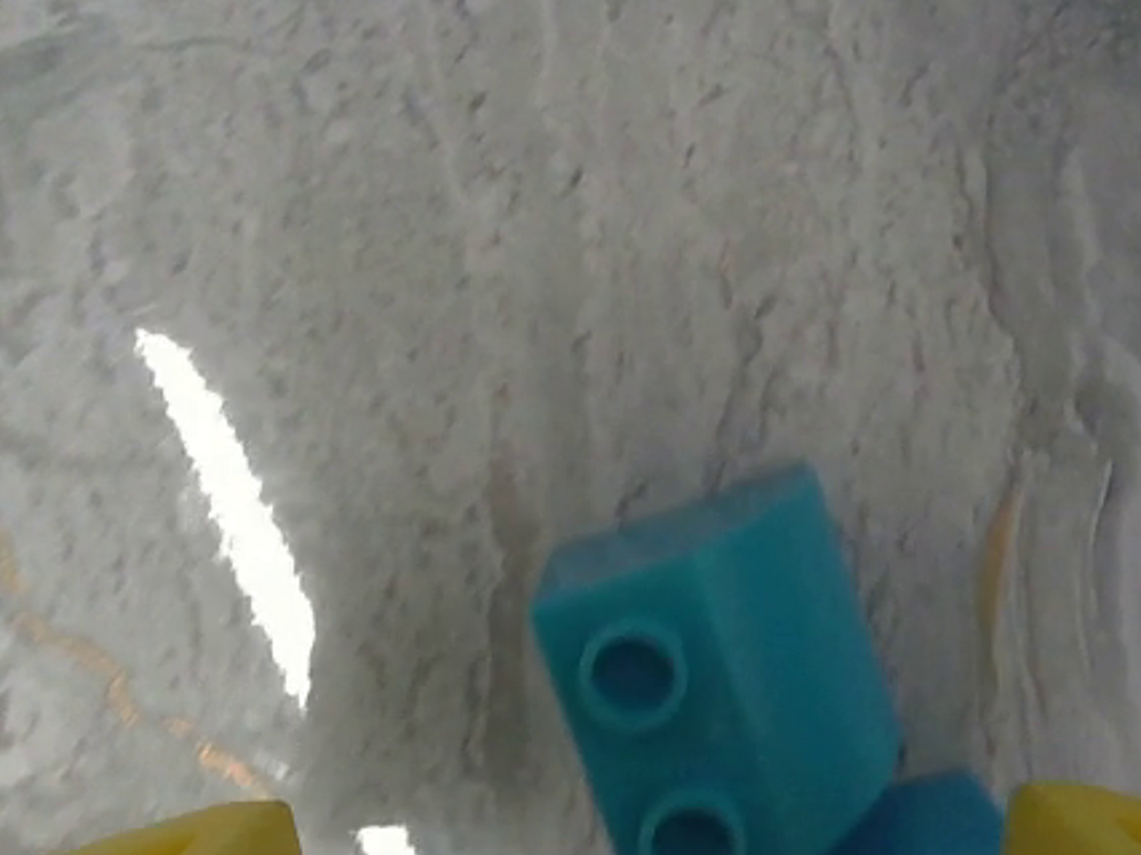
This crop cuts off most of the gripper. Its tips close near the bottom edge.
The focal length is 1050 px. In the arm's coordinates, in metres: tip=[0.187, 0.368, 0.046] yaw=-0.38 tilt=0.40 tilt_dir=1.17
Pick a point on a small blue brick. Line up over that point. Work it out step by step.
Small blue brick: at (704, 637)
Spot straight below the gripper: (651, 839)
Offset right in the picture ≈ 0.005 m
Offset up in the picture ≈ 0.018 m
Picture right, in the arm's axes = (cos(yaw), sin(yaw)) = (cos(-0.38), sin(-0.38)) = (0.929, -0.371)
Picture up, in the arm's axes = (-sin(yaw), cos(yaw)) = (0.371, 0.929)
Move = offset right * picture right + offset up * picture up = 0.005 * (0.929, -0.371) + 0.018 * (0.371, 0.929) = (0.011, 0.015) m
New position = tip + move = (0.187, 0.368) + (0.011, 0.015) = (0.198, 0.383) m
Length of the move = sqrt(0.011^2 + 0.015^2) = 0.019 m
Lined up before moving (within 0.02 m)? 0.019 < 0.02, so yes
